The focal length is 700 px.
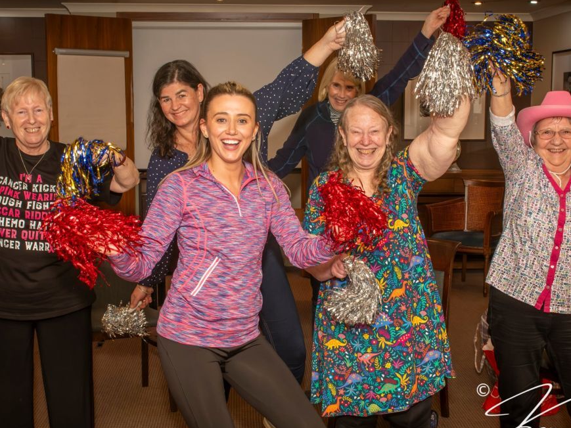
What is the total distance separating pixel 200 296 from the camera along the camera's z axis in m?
2.03

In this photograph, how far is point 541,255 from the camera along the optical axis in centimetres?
248

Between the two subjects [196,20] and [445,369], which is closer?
[445,369]

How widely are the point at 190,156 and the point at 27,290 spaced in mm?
785

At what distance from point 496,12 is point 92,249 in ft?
25.1

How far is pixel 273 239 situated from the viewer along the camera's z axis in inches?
108

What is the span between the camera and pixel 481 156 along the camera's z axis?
8.75m

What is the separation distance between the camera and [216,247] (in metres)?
2.05

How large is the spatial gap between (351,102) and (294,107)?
1.66 feet

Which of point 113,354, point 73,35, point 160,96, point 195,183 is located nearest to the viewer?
point 195,183

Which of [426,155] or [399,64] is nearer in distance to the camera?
[426,155]

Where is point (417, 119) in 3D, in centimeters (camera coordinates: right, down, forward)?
(162, -116, 864)

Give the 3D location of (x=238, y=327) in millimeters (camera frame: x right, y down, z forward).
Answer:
(-137, 334, 2061)

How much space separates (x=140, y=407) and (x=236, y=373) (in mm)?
1981

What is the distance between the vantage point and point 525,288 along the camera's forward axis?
2.48 meters

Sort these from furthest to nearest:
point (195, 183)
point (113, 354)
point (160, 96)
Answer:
point (113, 354), point (160, 96), point (195, 183)

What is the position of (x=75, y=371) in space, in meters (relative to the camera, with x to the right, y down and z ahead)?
(-0.78, 0.59, 2.59)

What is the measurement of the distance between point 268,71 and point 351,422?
6746 millimetres

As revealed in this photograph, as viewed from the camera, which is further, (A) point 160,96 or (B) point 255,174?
(A) point 160,96

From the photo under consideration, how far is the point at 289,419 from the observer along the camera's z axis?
1974 mm

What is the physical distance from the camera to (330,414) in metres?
2.28

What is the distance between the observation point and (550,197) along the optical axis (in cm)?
248

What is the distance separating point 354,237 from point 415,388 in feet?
2.15
